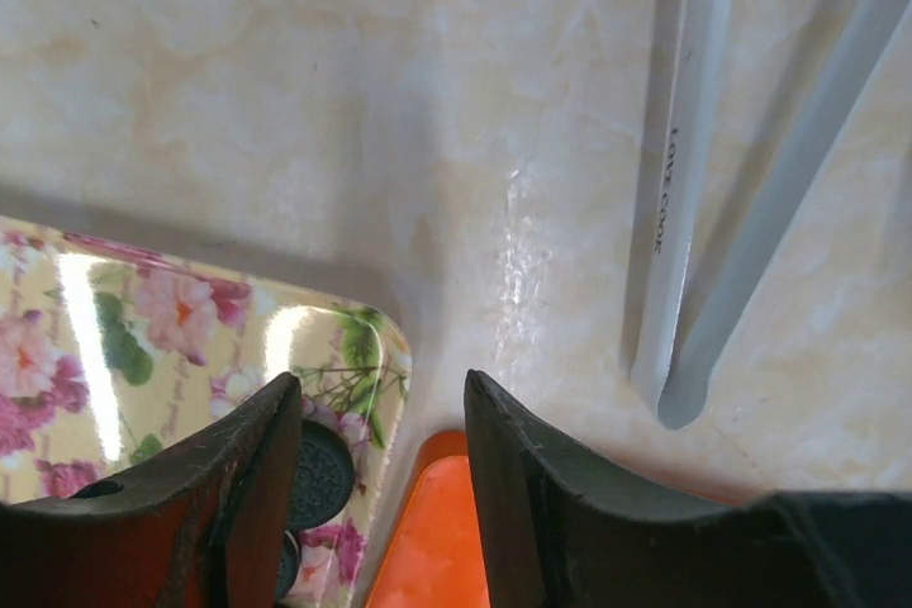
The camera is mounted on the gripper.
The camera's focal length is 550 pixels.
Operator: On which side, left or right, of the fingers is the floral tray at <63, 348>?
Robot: Left.
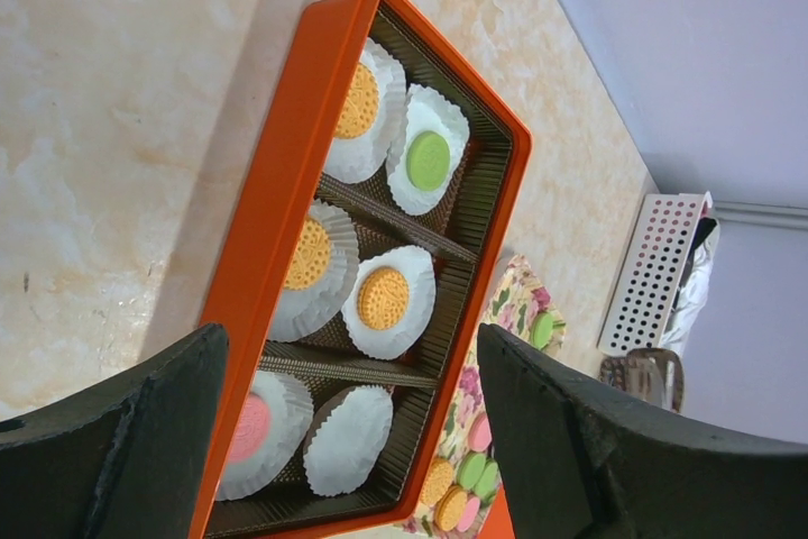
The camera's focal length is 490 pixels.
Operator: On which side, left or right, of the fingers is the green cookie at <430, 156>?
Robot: Right.
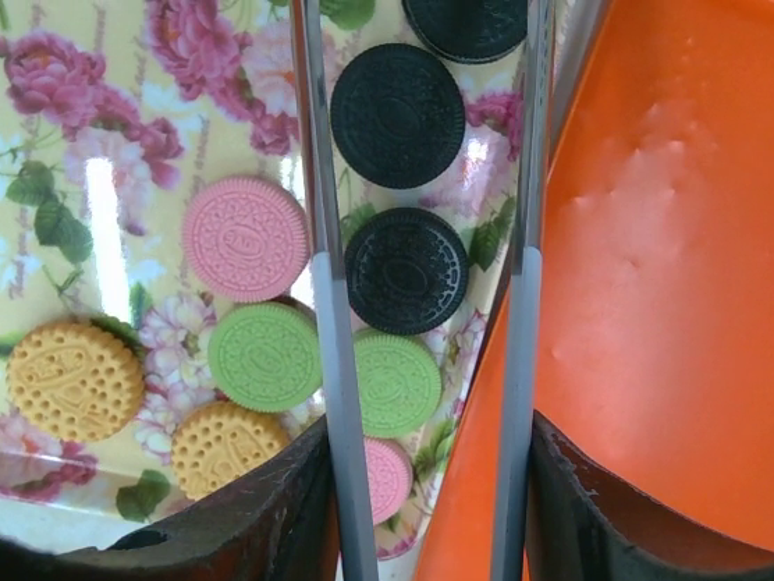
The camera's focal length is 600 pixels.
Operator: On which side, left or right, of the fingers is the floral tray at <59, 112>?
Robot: Left.
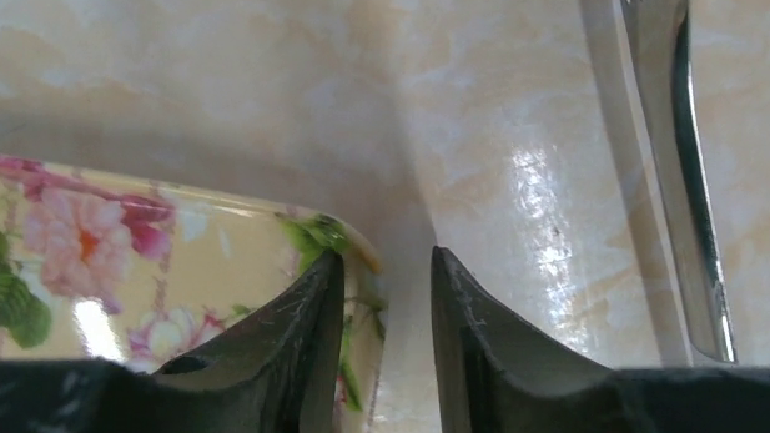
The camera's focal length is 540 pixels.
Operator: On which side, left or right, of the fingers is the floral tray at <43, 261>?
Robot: Left.
